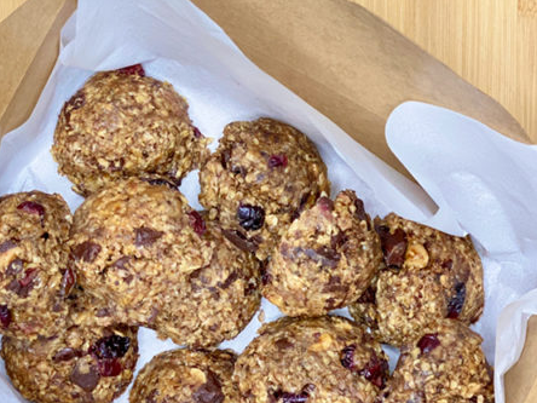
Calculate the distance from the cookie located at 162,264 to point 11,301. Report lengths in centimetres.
4.9

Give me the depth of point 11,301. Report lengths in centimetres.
39.4

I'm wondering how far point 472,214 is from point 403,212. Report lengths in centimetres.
2.1

